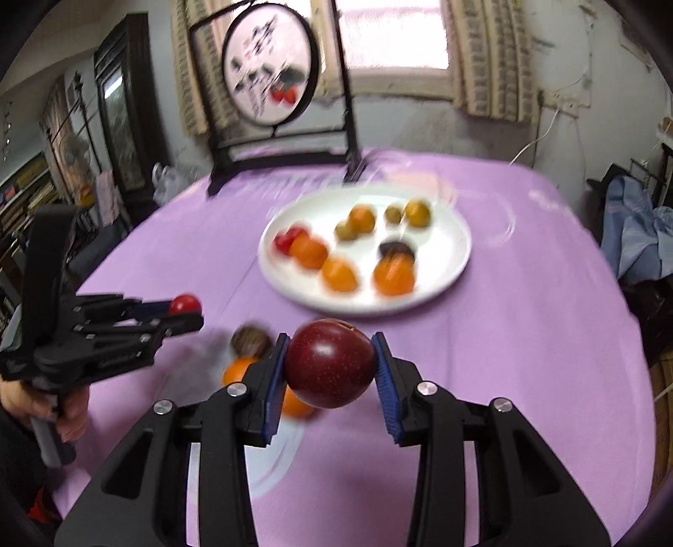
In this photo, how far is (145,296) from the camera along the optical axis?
12.03 inches

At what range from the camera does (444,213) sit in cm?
32.1

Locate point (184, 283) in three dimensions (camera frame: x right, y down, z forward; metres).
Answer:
(-0.207, 0.011, 0.316)

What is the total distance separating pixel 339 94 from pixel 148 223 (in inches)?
34.65

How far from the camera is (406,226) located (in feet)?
1.13

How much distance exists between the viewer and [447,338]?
21.3 centimetres

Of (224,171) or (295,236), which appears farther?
(224,171)

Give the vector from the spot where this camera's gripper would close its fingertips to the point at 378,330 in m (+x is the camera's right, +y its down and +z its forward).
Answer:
(0.041, 0.014, 0.105)

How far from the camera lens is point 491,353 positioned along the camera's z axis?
0.19 m

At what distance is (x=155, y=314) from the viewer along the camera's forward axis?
18.0 centimetres

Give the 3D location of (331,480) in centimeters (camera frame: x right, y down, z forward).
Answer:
(-0.1, 14.3, 13.9)

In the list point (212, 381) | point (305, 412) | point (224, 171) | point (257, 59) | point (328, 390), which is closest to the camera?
point (328, 390)

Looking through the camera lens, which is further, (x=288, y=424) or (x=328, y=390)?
(x=288, y=424)

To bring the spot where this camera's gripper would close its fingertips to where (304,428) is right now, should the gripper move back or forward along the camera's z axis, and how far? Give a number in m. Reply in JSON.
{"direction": "forward", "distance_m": 0.043}

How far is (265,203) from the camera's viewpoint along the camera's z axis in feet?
1.45

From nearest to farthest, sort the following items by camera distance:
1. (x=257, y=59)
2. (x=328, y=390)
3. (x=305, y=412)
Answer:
(x=328, y=390), (x=305, y=412), (x=257, y=59)

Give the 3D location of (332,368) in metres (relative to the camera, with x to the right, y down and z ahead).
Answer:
(-0.001, 0.034, 0.091)

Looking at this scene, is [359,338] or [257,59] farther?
[257,59]

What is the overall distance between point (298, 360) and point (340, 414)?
0.11 m

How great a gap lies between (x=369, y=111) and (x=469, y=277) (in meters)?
0.95

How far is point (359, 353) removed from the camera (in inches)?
3.78

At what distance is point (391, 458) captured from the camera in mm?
146

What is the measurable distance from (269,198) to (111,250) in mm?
1793

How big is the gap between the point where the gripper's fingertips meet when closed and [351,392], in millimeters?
38

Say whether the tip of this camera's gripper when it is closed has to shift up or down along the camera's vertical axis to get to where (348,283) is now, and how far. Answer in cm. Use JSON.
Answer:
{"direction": "up", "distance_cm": 2.8}

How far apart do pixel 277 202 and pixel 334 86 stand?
2.606ft

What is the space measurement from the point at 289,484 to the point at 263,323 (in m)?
0.16
